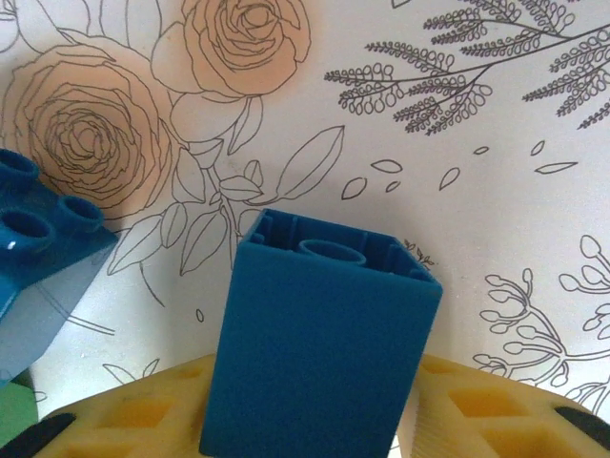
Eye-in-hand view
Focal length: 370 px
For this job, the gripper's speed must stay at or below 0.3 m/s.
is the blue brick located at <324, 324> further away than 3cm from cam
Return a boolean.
True

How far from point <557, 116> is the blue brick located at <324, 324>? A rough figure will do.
Estimated: 7cm.

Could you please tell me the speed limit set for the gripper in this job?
0.3 m/s

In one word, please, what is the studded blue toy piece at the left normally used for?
Building

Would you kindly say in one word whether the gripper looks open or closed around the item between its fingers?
Closed

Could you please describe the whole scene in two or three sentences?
A blue toy brick with a hollow end facing up sits between two yellow gripper fingers with dark tips. Another blue brick with round studs is partly visible at the left, with part of a green object below it. The surface underneath is pale, with line drawings of leaves, branches and orange-tinted flowers.

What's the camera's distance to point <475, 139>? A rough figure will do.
I'd estimate 8cm.

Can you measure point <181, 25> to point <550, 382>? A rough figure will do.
Just about 12cm.

